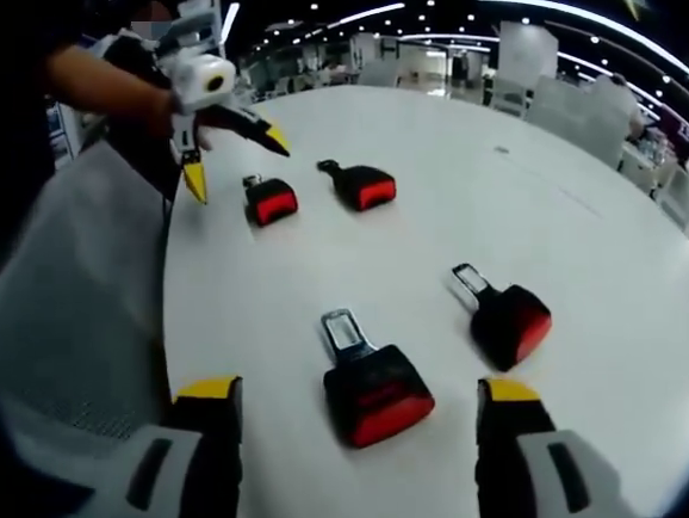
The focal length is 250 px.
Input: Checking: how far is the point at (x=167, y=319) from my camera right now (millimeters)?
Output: ~182 millimeters
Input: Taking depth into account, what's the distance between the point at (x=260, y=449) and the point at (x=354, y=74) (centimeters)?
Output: ~564.1 centimeters
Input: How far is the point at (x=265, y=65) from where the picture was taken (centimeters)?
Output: ~436.9 centimeters
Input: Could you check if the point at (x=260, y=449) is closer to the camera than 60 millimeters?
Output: nope
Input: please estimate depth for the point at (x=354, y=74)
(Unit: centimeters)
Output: ~417.0 centimeters
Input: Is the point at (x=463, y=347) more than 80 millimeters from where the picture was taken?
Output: yep
